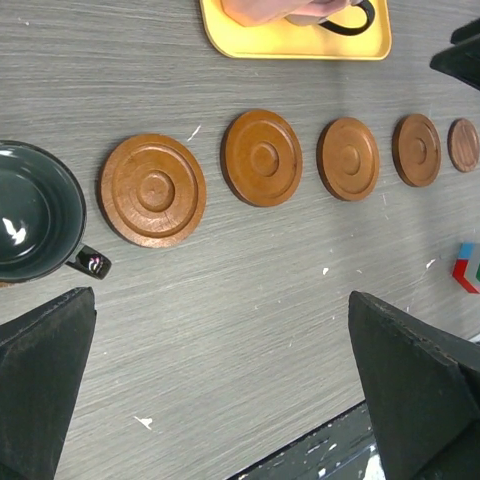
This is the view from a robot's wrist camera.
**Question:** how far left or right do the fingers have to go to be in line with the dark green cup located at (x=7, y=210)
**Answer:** left by 6.8 inches

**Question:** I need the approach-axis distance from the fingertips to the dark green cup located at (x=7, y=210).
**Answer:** 6.2 inches

